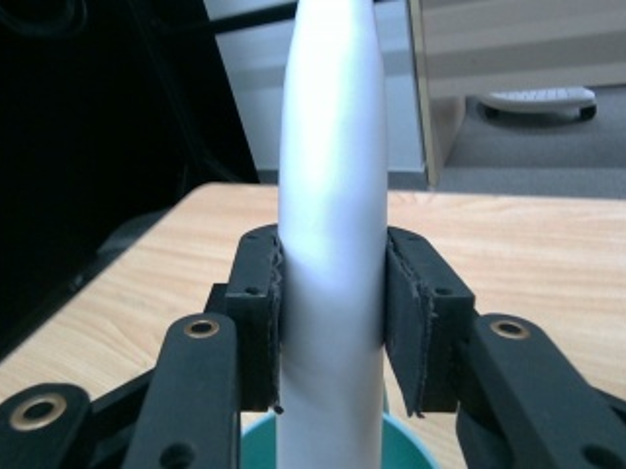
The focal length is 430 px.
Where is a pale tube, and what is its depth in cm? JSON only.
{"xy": [331, 169], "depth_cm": 8.7}
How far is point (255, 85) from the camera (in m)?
1.45
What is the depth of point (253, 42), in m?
1.35
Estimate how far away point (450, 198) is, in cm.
40.3
